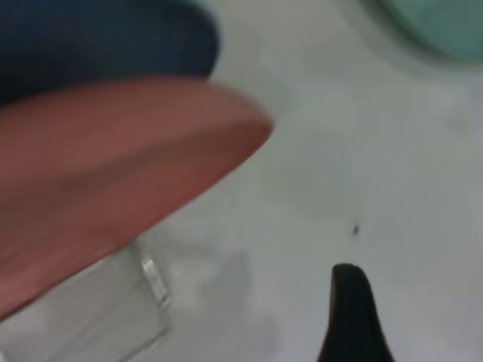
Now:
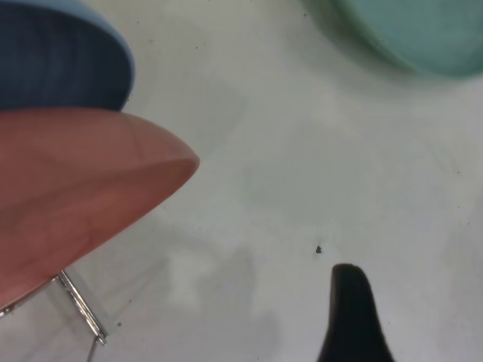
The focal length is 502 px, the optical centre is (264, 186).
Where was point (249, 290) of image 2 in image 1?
[297, 260]
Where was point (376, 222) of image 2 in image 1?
[411, 204]
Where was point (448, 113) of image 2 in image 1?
[478, 106]
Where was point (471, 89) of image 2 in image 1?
out of view
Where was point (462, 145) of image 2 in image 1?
out of view
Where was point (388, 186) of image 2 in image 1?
[422, 172]
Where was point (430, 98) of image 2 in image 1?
[461, 92]
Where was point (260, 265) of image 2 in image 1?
[307, 239]
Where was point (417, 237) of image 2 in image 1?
[449, 219]
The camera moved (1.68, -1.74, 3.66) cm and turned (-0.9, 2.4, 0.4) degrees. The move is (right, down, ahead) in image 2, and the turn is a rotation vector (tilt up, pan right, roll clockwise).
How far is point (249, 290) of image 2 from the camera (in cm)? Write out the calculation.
Match in image 1: (297, 260)
Lens distortion: small
With the camera's turn undone = (297, 260) rotated by (0.9, -2.4, -0.4) degrees = (276, 252)
Shift in y = 252 - 290 = -38 px
Pixels from centre = 252 - 186 = 66 px
Depth = (focal length × move down - pixels from centre × move ahead) / shift = (502 × (-1.74) - 66 × 3.66) / (-38) = (-873.48 - 241.56) / (-38) = -1115.04 / (-38) = 29.3 cm
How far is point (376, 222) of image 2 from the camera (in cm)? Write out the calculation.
Match in image 1: (411, 204)
Lens distortion: small
With the camera's turn undone = (411, 204) rotated by (0.9, -2.4, -0.4) degrees = (388, 195)
Shift in y = 195 - 222 = -27 px
Pixels from centre = 195 - 186 = 9 px
Depth = (focal length × move down - pixels from centre × move ahead) / shift = (502 × (-1.74) - 9 × 3.66) / (-27) = (-873.48 - 32.94) / (-27) = -906.42 / (-27) = 33.6 cm
